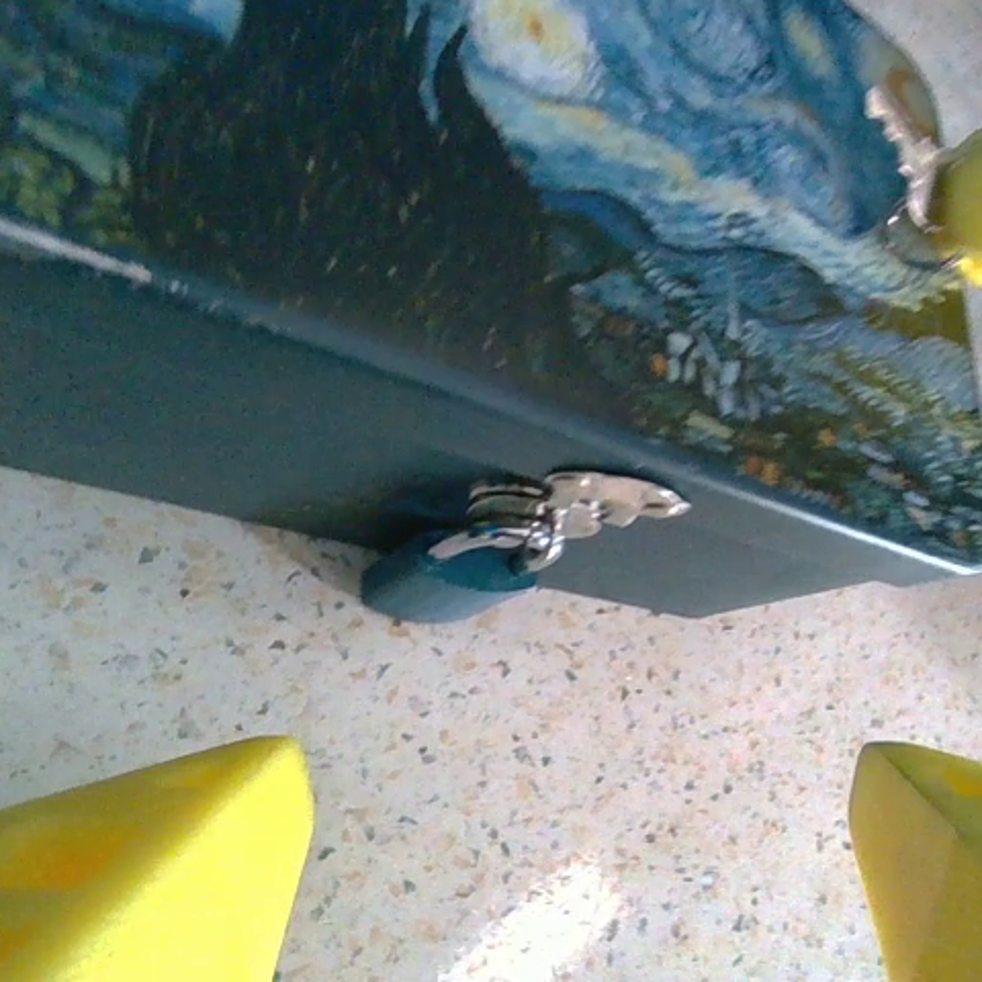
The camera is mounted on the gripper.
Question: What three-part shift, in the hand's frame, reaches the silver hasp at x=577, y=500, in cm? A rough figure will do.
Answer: 0 to the left, 2 up, 3 forward

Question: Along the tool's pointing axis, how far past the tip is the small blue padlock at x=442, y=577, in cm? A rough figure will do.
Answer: 5

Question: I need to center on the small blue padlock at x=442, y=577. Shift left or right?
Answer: left

